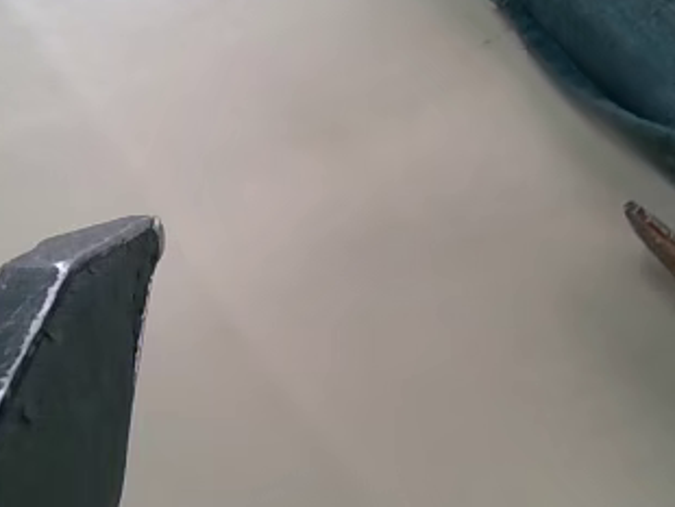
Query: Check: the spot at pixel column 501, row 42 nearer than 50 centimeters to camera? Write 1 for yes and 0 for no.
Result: 1
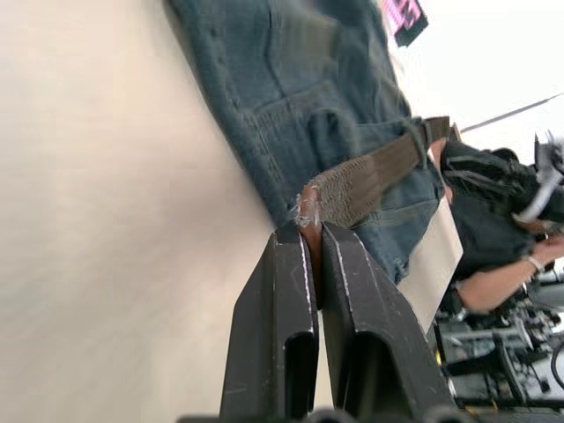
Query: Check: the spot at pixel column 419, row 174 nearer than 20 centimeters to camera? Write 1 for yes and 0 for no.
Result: 0
